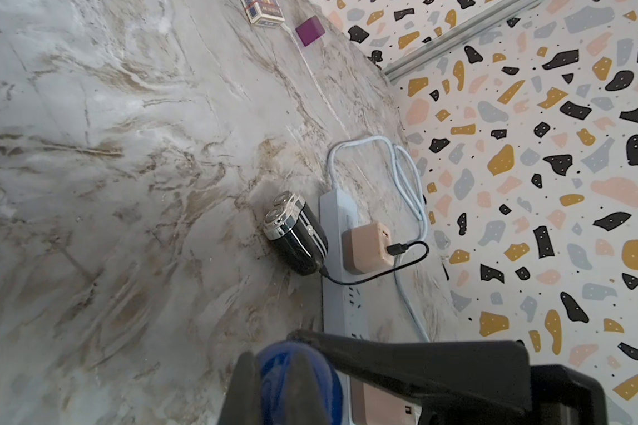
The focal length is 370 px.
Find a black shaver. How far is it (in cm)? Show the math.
Location: (293, 230)
Opposite edges: (274, 199), (319, 270)
Apparent size = sqrt((319 - 274)^2 + (270 - 199)^2) = 84 px
Real size ≈ 7.4 cm
Distance from the camera = focal length * real size / apparent size = 370 * 7.4 / 84 = 32.6 cm
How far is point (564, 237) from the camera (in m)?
0.66
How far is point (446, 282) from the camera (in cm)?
70.6
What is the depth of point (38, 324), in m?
0.19
